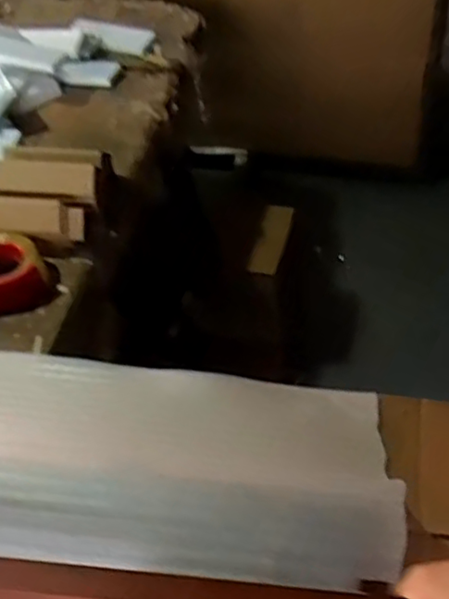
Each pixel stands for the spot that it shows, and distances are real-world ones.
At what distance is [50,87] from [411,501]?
1.03m

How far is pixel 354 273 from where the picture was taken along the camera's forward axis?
188.3cm

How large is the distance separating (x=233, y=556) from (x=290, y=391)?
31.2 cm

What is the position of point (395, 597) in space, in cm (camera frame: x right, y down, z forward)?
(11.9, 20.8, 39.5)

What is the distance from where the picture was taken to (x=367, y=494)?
1.731 feet

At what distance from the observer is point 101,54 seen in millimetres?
1376

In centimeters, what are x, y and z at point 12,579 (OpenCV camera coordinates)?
(-15.4, 20.5, 44.4)

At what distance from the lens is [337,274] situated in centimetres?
185.7

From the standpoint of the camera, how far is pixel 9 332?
3.155 feet

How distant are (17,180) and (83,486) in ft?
2.22

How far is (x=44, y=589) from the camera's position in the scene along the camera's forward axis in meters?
0.43

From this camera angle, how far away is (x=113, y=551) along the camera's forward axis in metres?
0.50

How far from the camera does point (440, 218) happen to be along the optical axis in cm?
191.4

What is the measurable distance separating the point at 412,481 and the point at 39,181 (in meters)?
0.74

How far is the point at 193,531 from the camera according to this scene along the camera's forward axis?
49.4 centimetres

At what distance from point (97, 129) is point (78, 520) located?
0.92 metres

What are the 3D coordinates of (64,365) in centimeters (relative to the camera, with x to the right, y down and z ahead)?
(-20.2, 9.0, 82.4)

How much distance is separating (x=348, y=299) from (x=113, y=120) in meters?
0.88
